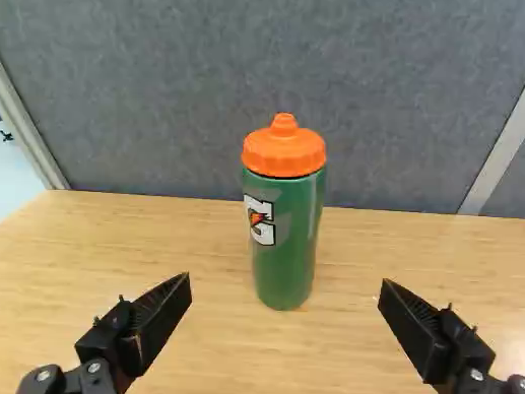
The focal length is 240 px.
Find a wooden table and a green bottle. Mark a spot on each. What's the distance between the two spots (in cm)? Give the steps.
Wooden table: pixel (285, 390), depth ≈ 23.3 cm
Green bottle: pixel (285, 239), depth ≈ 21.9 cm
Gap across the image ≈ 14.8 cm
Depth gap = 23.3 − 21.9 = 1.4 cm
Distance = √(gap across the image² + depth gap²) = √(14.8² + 1.4²) = 14.9 cm
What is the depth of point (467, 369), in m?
0.104
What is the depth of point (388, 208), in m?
0.493
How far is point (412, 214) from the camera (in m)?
0.456
